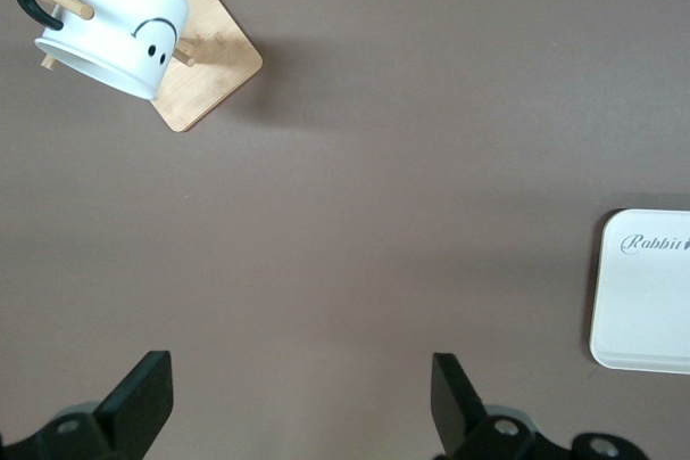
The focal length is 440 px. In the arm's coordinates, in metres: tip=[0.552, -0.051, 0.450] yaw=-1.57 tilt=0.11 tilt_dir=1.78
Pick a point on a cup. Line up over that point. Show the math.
Cup: pixel (123, 48)
Spot straight below the gripper: (357, 217)
Error right in the picture: about -0.159 m
Error up in the picture: about 0.165 m
Picture right, in the arm's axes = (cos(yaw), sin(yaw)) = (cos(-1.57), sin(-1.57)) = (0.001, -1.000)
Picture up, in the arm's axes = (-sin(yaw), cos(yaw)) = (1.000, 0.001)
Move = error right * picture right + error up * picture up = -0.159 * (0.001, -1.000) + 0.165 * (1.000, 0.001) = (0.165, 0.159) m
Goal = tip + move = (0.552, -0.051) + (0.165, 0.159) = (0.717, 0.108) m
Length of the move = sqrt(0.165^2 + 0.159^2) = 0.229 m
Lined up to begin with (within 0.02 m)? 0.229 >= 0.02, so no
